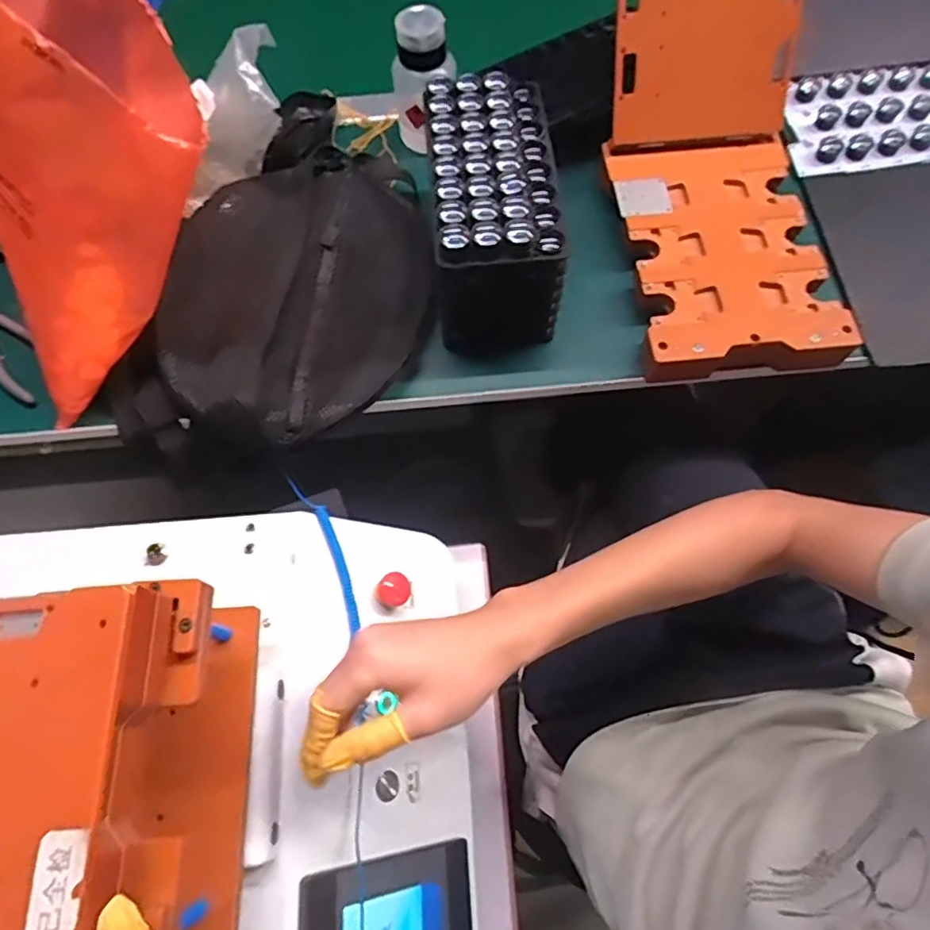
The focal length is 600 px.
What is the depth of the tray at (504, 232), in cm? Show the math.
Edge pixels: (486, 71), (508, 352)
Physical size ≈ 24.4 cm
Size in the image = sqrt((508 - 486)^2 + (352 - 71)^2) = 282 px
Distance from the camera = focal length * physical size / size in the image = 600 * 24.4 / 282 = 51.9 cm
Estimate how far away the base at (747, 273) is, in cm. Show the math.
Edge pixels: (605, 145), (861, 343)
Physical size ≈ 29.9 cm
Size in the image = sqrt((861 - 605)^2 + (343 - 145)^2) = 324 px
Distance from the camera = focal length * physical size / size in the image = 600 * 29.9 / 324 = 55.4 cm
